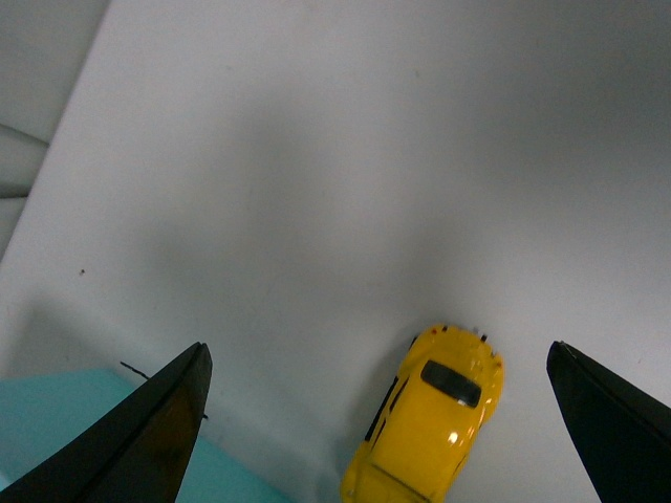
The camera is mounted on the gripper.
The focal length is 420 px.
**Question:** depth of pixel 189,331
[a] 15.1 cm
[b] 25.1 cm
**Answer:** [b] 25.1 cm

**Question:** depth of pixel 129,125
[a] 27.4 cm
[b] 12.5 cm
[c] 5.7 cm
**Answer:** [a] 27.4 cm

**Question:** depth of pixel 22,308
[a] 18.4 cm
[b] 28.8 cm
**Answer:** [b] 28.8 cm

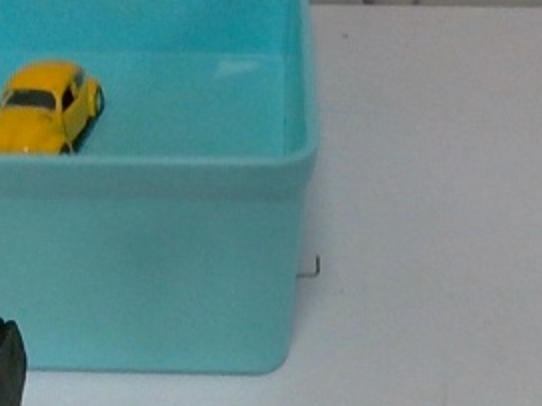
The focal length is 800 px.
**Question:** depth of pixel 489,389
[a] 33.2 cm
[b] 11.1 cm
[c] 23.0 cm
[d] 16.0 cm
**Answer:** [a] 33.2 cm

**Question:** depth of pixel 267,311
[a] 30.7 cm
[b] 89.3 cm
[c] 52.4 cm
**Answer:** [a] 30.7 cm

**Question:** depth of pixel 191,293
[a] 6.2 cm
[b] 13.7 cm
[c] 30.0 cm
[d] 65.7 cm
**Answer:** [c] 30.0 cm

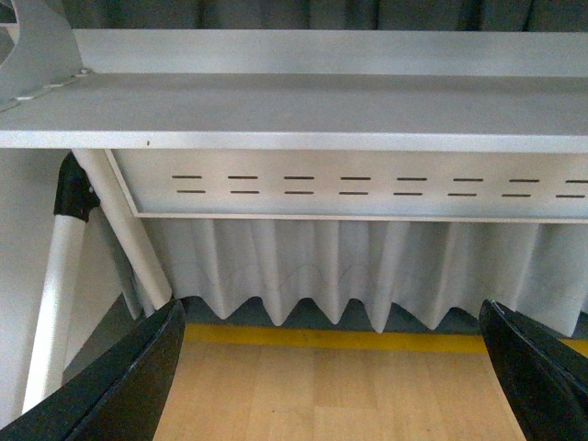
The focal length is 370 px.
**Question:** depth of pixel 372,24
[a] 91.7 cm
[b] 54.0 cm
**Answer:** [b] 54.0 cm

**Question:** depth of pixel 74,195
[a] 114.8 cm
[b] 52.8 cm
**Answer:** [b] 52.8 cm

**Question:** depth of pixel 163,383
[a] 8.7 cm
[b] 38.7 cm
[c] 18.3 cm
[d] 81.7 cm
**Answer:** [a] 8.7 cm

